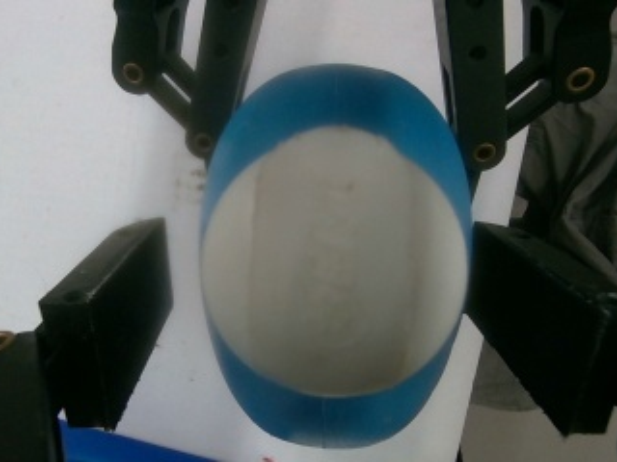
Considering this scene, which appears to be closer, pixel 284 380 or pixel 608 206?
pixel 284 380

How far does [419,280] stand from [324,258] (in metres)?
0.019

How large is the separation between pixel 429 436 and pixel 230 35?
349mm

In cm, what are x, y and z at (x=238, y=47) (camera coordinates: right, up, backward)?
(-1.4, 3.5, -7.9)

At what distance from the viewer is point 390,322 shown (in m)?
0.077

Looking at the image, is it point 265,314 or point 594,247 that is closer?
point 265,314

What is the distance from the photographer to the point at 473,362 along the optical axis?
1.110 ft

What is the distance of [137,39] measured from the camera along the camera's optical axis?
9.3 cm

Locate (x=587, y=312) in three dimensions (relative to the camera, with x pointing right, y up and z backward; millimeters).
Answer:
(44, -13, -70)

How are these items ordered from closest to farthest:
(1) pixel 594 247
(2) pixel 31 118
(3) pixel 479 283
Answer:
(3) pixel 479 283, (2) pixel 31 118, (1) pixel 594 247

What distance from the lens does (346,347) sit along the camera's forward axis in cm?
6.9

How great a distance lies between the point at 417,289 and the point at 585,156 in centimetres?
47.9

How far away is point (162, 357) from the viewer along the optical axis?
340mm

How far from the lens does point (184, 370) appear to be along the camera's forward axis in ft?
1.115

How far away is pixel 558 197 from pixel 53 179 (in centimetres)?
51.6

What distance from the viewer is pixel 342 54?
32.9 cm

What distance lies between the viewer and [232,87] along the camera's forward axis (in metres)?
0.100

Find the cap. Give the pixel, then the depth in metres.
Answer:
(334, 260), 0.064 metres
